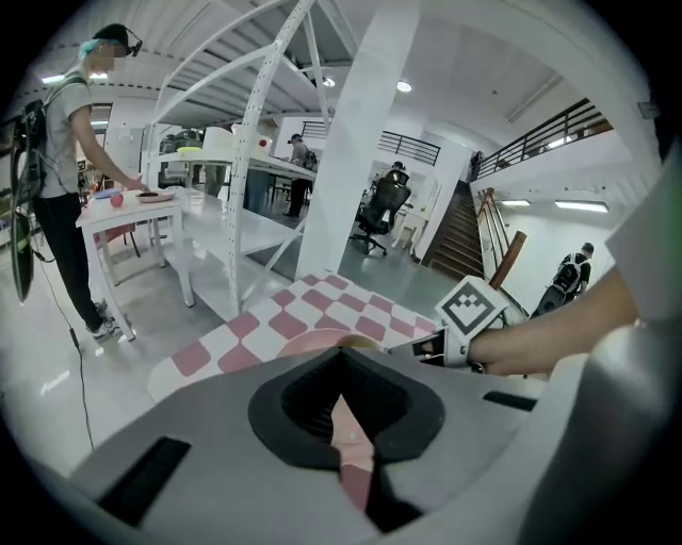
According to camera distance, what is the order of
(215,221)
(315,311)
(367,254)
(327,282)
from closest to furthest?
1. (315,311)
2. (327,282)
3. (215,221)
4. (367,254)

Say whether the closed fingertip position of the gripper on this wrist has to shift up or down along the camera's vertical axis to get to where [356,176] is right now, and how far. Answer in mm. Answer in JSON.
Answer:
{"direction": "up", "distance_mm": 558}

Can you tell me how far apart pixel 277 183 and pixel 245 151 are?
12.222 ft

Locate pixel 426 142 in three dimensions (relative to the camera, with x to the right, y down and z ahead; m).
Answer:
(3.117, -4.466, 4.314)

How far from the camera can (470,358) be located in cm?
15.1

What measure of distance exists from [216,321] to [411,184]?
621.7cm

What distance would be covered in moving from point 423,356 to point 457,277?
2.958 m

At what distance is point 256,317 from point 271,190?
417.7 cm

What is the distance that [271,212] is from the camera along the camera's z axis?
2.970 metres

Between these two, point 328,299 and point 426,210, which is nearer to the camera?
point 328,299

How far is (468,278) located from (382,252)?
7.696 feet

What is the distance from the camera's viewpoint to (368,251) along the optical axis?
85.78 inches

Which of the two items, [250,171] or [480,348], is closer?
[480,348]

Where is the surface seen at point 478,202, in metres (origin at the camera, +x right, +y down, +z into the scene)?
(4.015, -1.897, 3.498)

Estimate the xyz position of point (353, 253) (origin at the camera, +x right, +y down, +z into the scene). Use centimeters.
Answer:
(20.4, -20.3, 208.4)

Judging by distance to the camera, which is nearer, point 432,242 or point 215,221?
point 215,221

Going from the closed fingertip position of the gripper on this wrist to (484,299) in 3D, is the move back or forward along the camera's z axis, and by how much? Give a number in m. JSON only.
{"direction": "forward", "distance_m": 0.044}

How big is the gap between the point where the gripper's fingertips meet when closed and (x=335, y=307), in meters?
0.356

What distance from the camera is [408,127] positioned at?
423.1 cm

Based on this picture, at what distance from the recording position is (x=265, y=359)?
266 millimetres

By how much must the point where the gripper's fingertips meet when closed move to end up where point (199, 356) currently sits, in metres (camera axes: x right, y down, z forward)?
(-0.256, 0.104, 0.105)

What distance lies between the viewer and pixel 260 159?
493 mm

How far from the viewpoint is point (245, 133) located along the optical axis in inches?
14.93

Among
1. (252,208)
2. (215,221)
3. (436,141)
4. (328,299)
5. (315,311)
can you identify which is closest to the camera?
(315,311)

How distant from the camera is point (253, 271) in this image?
4.093 feet

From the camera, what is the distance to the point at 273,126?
120.0 centimetres

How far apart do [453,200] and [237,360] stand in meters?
2.881
